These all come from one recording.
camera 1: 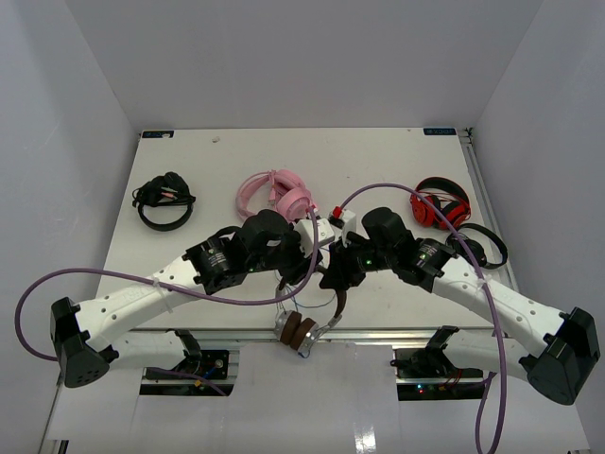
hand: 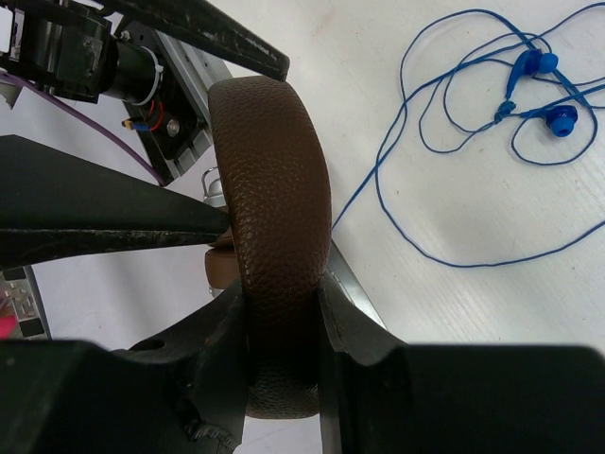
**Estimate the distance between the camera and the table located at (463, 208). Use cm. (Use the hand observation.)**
~26.6 centimetres

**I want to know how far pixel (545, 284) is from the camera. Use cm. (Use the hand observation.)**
~24.2 centimetres

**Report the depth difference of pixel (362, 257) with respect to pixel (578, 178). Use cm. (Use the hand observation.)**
~8.1 centimetres

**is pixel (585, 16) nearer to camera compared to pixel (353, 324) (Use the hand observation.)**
no

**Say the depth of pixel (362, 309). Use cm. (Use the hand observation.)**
~31.3 centimetres

